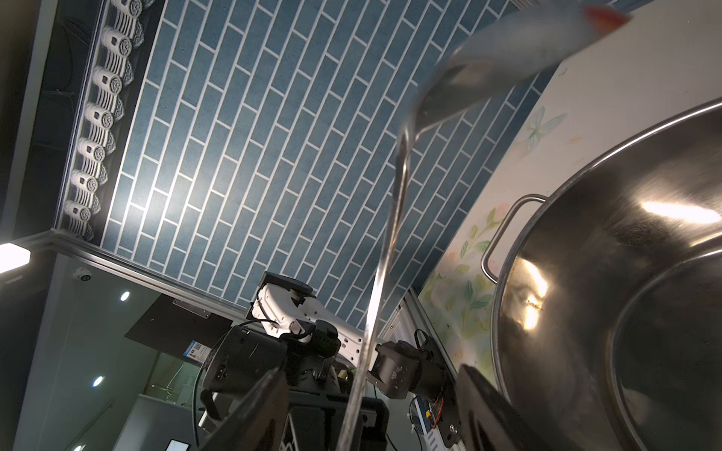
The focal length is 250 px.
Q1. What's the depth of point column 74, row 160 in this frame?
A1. 609 mm

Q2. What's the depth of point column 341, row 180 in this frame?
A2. 678 mm

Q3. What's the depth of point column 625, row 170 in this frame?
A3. 220 mm

